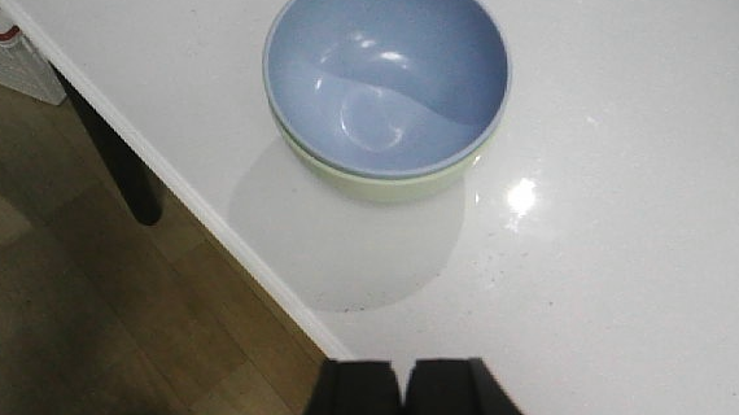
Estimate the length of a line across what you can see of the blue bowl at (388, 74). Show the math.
Real span: about 13.4 cm
Opposite edges: (263, 71), (508, 71)
Span in the image = 508 - 263 = 245 px
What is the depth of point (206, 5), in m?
0.461
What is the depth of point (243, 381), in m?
1.084
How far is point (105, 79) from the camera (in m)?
0.427
